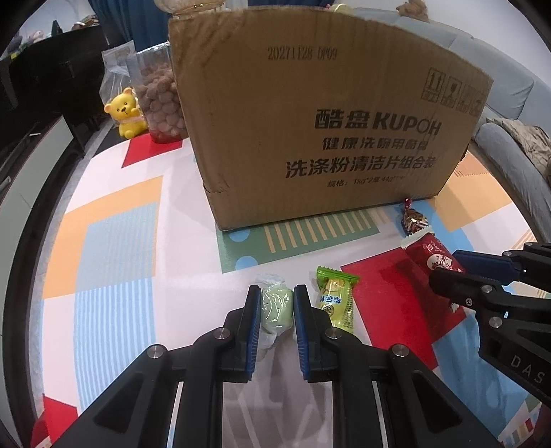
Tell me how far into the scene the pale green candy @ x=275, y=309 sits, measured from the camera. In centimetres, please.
11.5 cm
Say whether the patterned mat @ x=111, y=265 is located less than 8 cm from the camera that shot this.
No
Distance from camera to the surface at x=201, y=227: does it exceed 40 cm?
No
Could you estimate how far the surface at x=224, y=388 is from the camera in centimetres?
10.9 cm
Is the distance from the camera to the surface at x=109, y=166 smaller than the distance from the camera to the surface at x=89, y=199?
No
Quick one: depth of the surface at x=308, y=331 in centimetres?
8.0 cm
